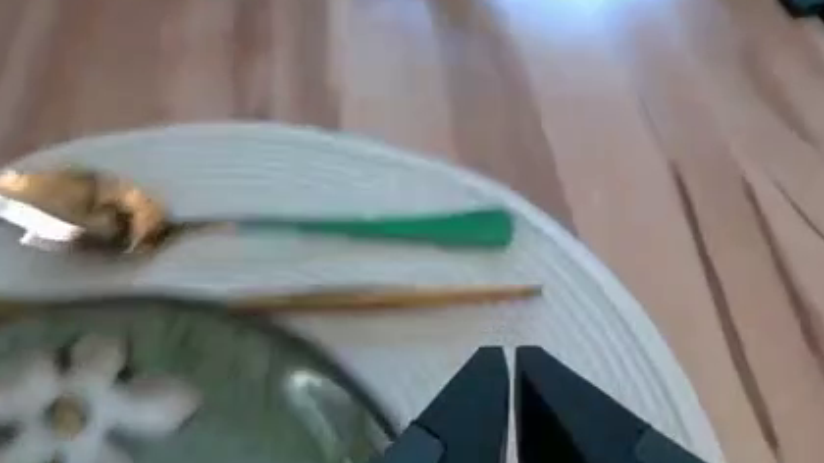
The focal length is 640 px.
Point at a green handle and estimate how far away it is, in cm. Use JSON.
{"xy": [467, 230], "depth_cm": 27.9}
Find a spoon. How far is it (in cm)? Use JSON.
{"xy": [75, 208], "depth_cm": 24.9}
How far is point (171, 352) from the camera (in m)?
0.224
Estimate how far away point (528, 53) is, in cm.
36.4
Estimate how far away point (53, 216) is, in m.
0.244
